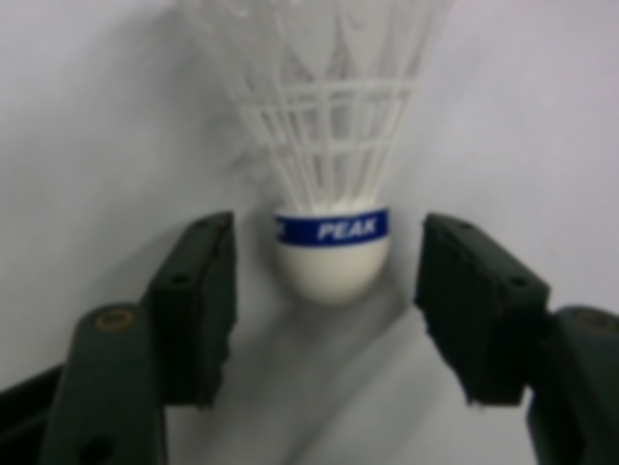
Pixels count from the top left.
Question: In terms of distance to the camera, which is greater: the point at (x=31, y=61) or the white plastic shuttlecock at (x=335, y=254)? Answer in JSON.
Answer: {"value": "point at (x=31, y=61)"}

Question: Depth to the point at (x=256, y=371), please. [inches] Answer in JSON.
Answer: {"value_in": 4.2}

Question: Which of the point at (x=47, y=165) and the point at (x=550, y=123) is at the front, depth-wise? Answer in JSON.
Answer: {"value": "point at (x=47, y=165)"}

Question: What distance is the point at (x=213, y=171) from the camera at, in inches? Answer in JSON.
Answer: {"value_in": 4.3}

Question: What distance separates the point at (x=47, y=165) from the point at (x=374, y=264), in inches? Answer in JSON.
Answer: {"value_in": 3.3}

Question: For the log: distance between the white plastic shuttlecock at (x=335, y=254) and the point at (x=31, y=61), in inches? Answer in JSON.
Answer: {"value_in": 3.6}

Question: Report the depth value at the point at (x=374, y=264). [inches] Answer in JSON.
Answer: {"value_in": 3.3}

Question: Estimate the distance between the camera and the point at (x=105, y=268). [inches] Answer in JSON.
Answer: {"value_in": 4.0}

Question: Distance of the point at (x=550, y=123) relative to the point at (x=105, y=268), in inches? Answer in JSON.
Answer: {"value_in": 5.1}

